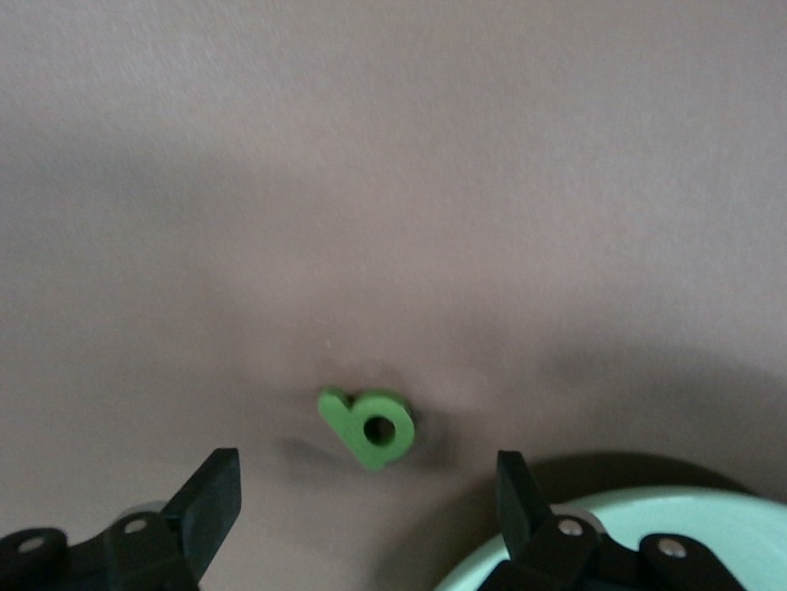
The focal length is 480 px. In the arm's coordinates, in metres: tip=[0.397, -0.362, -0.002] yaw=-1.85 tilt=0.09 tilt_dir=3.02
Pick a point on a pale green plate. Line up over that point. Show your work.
Pale green plate: pixel (744, 528)
Spot straight below the gripper: (368, 468)
Gap right in the image ≈ 0.130 m
Gap up in the image ≈ -0.017 m
Image right, in the arm's axes = (cos(yaw), sin(yaw)) = (cos(-1.85), sin(-1.85)) = (-0.276, -0.961)
Image up, in the arm's axes = (-sin(yaw), cos(yaw)) = (0.961, -0.276)
Move = gap right × image right + gap up × image up = 0.130 × (-0.276, -0.961) + (-0.017) × (0.961, -0.276) = (-0.052, -0.120) m
New position = tip + move = (0.397, -0.362) + (-0.052, -0.120) = (0.345, -0.482) m
Length of the move = √((-0.052)² + (-0.120)²) = 0.131 m
Lined up to begin with (within 0.02 m)? 0.131 ≥ 0.02, so no
